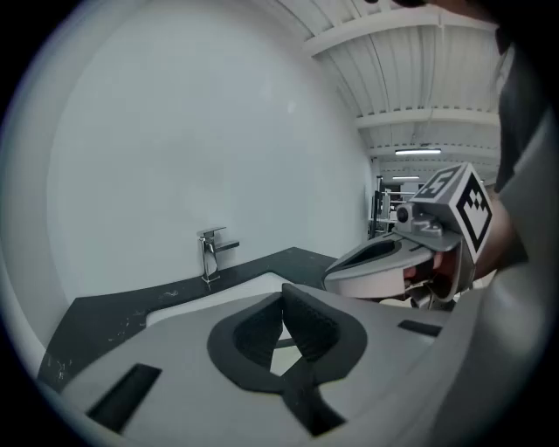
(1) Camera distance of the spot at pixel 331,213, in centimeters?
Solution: about 118.1 centimeters
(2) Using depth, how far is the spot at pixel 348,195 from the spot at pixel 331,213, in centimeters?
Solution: about 56.4 centimeters
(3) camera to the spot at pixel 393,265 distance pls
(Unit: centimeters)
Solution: about 8.1 centimeters
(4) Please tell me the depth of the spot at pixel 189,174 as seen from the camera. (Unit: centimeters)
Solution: about 37.4 centimeters
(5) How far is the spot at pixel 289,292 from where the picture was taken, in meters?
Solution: about 0.092 meters
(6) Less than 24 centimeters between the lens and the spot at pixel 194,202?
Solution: no
